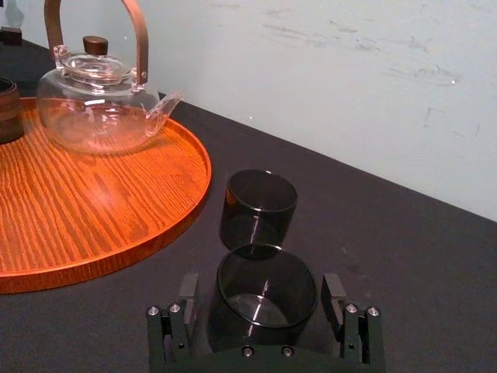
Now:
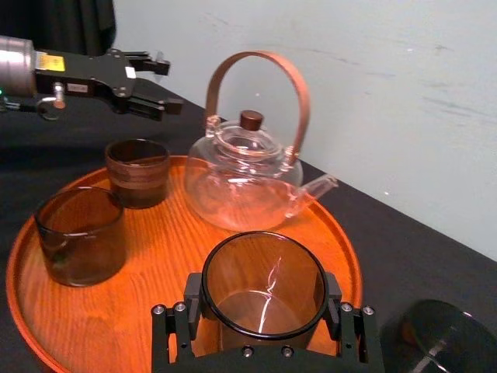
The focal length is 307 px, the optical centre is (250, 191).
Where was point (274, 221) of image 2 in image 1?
[137, 142]
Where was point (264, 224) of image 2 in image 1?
[128, 146]
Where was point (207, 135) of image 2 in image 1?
[57, 67]
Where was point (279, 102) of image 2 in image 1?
hidden
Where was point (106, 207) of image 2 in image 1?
out of view
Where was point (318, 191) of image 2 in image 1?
[169, 107]
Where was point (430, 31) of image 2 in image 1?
out of view
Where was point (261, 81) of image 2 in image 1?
[124, 22]
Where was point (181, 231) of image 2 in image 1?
[43, 160]
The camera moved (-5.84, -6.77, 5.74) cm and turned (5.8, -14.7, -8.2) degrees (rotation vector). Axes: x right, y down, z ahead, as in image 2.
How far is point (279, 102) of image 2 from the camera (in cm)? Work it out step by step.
Match in image 1: hidden, so can't triangulate
Estimated depth ~ 56.3 cm
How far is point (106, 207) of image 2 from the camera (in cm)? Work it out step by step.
Match in image 1: out of view, so can't triangulate
Estimated depth ~ 28.3 cm
